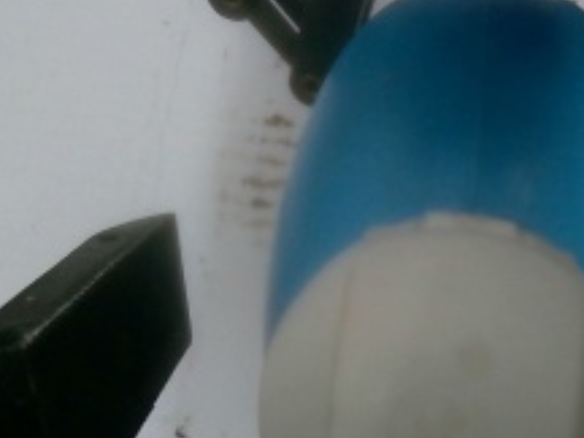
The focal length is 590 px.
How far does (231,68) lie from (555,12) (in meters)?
0.268

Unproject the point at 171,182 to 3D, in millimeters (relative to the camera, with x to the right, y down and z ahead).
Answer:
(-64, -20, 336)

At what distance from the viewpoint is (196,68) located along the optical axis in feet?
1.089

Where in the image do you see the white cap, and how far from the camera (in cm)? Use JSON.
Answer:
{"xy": [466, 385], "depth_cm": 3.7}

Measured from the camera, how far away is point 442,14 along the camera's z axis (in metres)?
0.073

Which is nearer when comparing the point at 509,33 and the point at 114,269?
the point at 509,33

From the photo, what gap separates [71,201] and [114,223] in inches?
1.12

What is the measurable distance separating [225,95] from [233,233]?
7.5 centimetres

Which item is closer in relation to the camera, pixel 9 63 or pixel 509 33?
pixel 509 33

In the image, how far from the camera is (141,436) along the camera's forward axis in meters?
0.342

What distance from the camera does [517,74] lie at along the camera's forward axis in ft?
0.210

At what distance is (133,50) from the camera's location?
1.119 feet

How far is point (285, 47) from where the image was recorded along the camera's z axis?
0.101 meters

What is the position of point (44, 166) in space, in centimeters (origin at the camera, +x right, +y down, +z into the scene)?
(-13.7, -3.0, 35.6)

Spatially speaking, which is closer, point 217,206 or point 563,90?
point 563,90

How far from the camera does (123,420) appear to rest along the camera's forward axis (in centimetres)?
10.2

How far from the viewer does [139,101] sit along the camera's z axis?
341 mm
